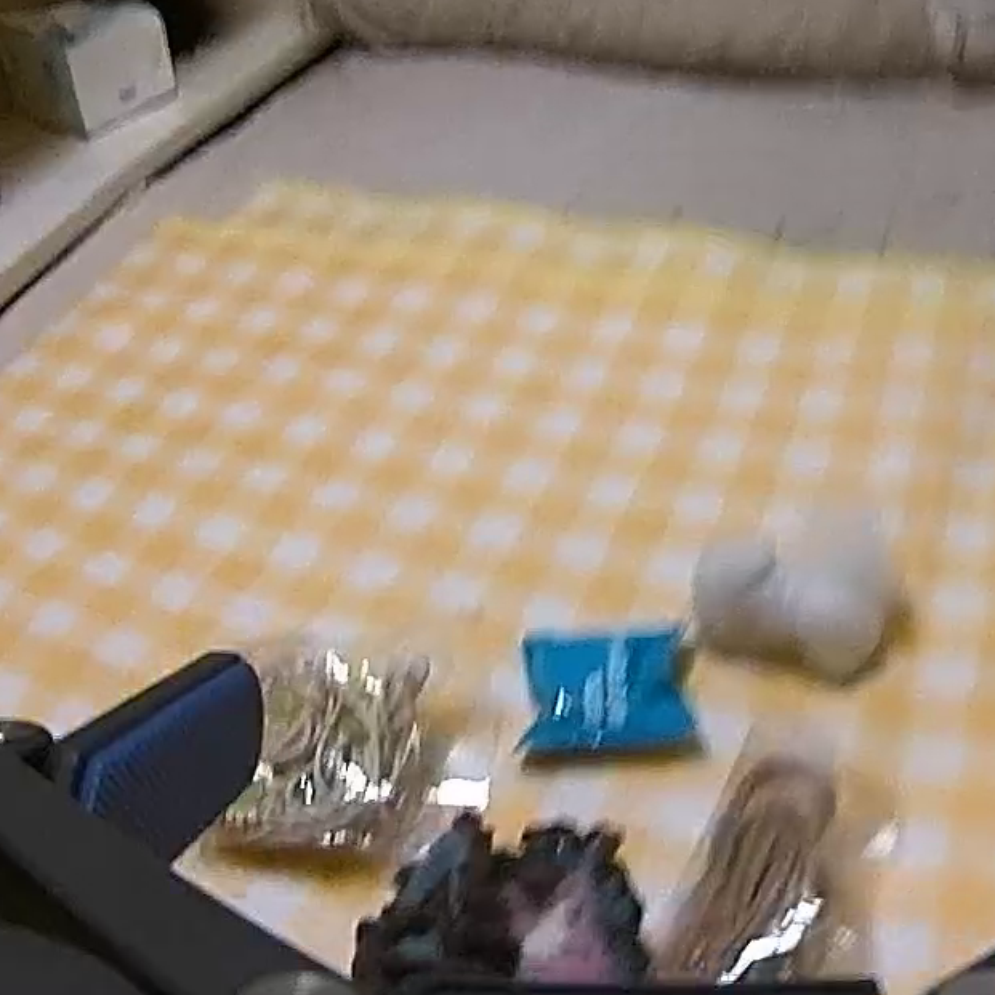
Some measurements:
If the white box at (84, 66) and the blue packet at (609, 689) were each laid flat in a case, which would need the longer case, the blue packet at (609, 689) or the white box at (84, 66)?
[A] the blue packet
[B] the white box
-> [B] the white box
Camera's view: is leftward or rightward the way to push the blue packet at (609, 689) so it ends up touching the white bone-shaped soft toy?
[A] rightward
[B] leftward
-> [A] rightward
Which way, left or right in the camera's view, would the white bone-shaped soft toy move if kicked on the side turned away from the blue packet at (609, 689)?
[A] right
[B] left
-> [B] left
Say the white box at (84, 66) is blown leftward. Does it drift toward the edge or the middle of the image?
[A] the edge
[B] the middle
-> [A] the edge
